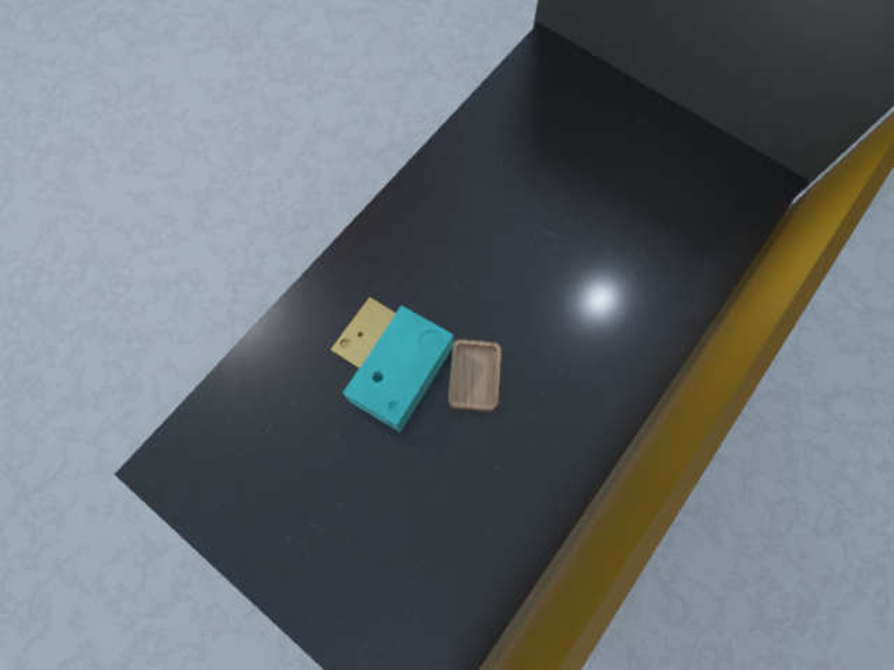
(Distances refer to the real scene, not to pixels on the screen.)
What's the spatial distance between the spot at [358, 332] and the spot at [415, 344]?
5.1 inches.
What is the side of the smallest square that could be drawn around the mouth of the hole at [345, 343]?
0.8 inches.
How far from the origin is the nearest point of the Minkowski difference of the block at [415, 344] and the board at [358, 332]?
0.4 inches.
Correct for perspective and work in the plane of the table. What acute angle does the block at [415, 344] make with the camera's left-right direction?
59 degrees.
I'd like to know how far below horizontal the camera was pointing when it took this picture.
72 degrees.
